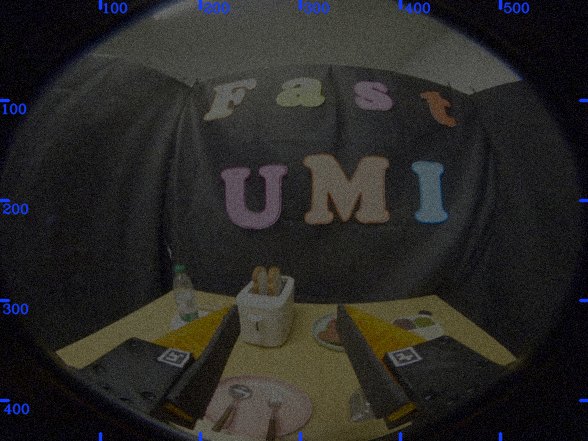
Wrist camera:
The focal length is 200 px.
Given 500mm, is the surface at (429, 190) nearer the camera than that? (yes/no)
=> no
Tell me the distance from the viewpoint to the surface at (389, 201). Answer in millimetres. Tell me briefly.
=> Roughly 742mm from the viewpoint.
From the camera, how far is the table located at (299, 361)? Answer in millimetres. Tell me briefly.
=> 368mm.
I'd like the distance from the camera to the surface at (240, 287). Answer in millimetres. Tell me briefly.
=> 838mm or so.
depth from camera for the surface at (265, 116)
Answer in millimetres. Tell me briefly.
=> It's 818mm away.
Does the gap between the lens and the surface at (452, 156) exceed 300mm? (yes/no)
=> yes
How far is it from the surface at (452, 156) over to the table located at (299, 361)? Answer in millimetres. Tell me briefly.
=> Looks like 1100mm.
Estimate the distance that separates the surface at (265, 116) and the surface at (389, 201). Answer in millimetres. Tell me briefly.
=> Just about 707mm.
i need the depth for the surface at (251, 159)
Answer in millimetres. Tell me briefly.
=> 829mm from the camera.
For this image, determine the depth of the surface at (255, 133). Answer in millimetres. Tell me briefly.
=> The camera is 826mm from the surface at (255, 133).
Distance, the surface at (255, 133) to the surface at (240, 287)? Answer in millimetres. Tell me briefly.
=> About 803mm apart.
